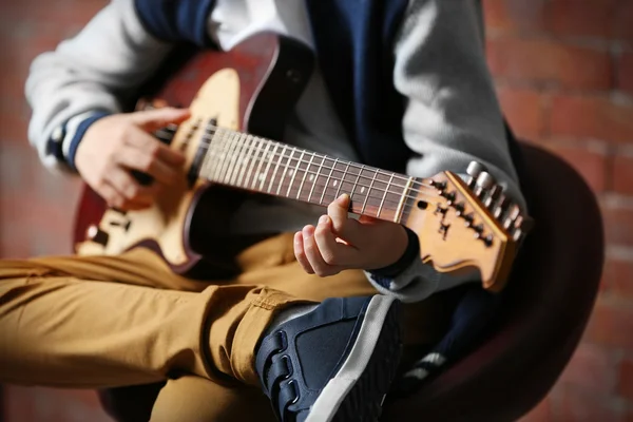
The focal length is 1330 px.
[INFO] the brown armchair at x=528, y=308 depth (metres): 1.98
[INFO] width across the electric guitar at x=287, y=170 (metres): 0.35
